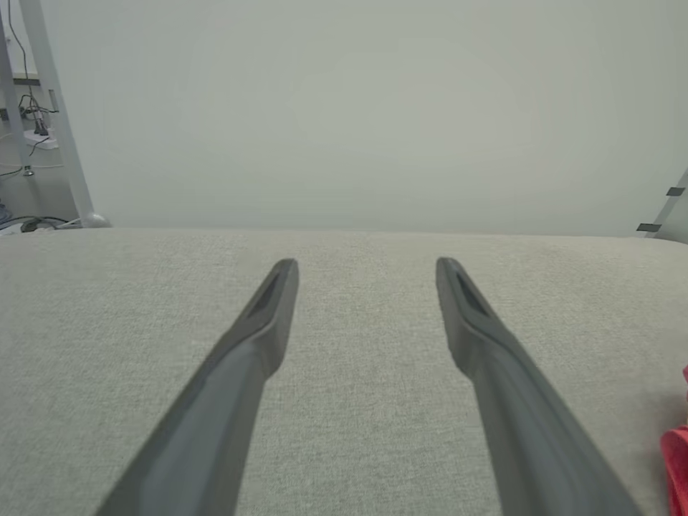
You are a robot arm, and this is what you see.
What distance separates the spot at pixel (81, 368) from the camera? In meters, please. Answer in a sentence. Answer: Measured from the camera, the spot at pixel (81, 368) is 0.237 m away.
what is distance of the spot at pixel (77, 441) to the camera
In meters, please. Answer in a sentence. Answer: Relative to the camera, the spot at pixel (77, 441) sits at a depth of 0.199 m.
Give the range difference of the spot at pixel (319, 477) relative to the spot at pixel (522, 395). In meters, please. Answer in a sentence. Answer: The range offset of the spot at pixel (319, 477) beyond the spot at pixel (522, 395) is 0.132 m.
